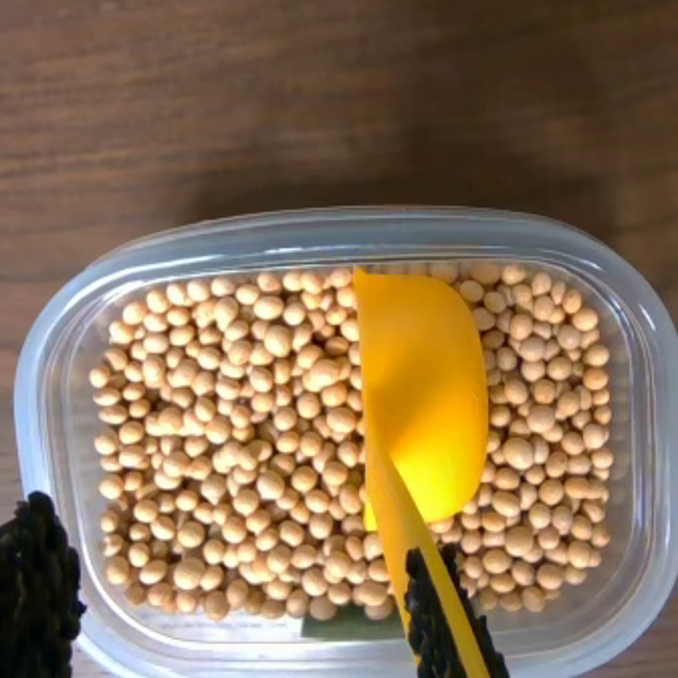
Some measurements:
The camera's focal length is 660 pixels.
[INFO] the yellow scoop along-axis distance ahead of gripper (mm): 61
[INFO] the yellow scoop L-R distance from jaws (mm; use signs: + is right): 10
